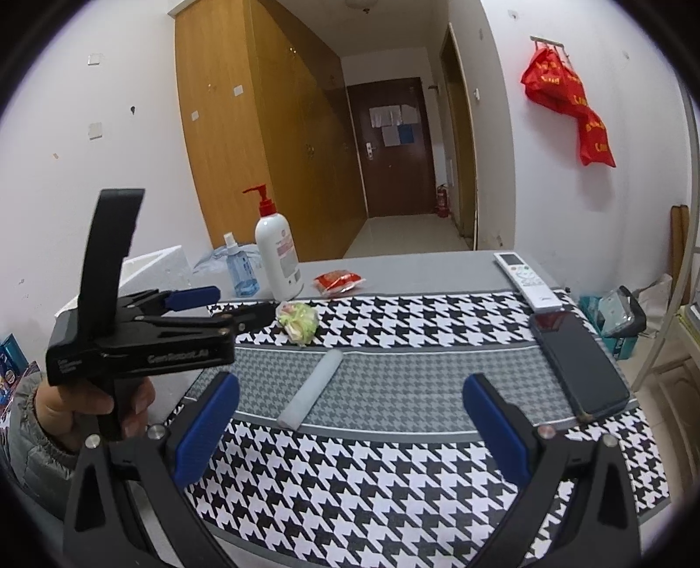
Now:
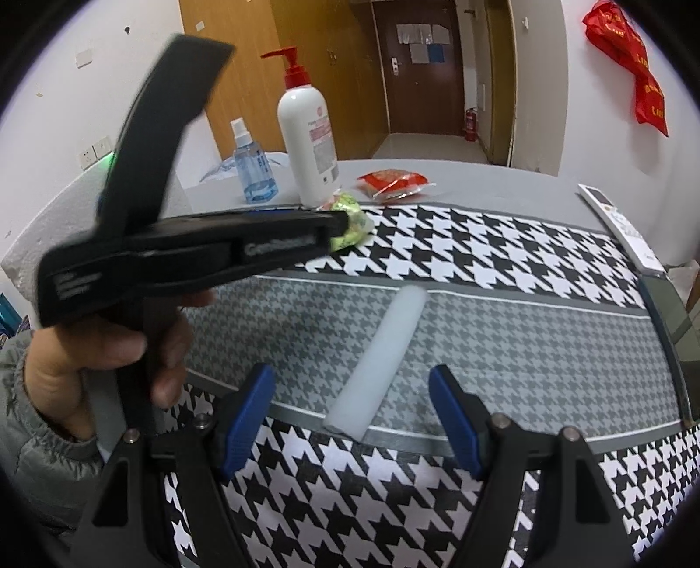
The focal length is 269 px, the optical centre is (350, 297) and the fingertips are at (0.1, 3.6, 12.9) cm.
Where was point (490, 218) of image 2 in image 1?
[403, 299]
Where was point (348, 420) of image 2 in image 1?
[290, 420]
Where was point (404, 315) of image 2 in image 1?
[326, 366]
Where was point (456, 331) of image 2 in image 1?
[359, 374]
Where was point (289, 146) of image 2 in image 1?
[263, 259]
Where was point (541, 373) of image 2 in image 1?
[415, 394]
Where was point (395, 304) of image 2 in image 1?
[322, 360]
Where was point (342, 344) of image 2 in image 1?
[292, 384]
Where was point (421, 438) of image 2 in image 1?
[330, 429]
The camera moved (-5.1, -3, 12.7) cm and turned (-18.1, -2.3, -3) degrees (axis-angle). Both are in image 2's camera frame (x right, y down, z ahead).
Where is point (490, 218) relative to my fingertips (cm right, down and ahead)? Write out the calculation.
Match in image 1: (403, 299)
Lens distortion: too large to triangulate
Depth by eye ≈ 25.0 cm
Right of the camera ≈ 14.9 cm
Down from the camera ≈ -8.4 cm
Offset = (right, down, depth) - fingertips = (14.9, -8.4, 25.0) - (0.1, 3.6, 12.9) = (14.8, -12.0, 12.1) cm
Between the fingers? no
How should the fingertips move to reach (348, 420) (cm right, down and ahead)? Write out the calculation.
Match in image 1: (290, 420)
Lens distortion: too large to triangulate
Depth by eye ≈ 13.0 cm
Right of the camera ≈ -0.1 cm
Down from the camera ≈ 6.5 cm
Offset = (right, down, depth) - fingertips = (-0.1, 6.5, 13.0) - (0.1, 3.6, 12.9) = (-0.2, 2.9, 0.1) cm
Between the fingers? no
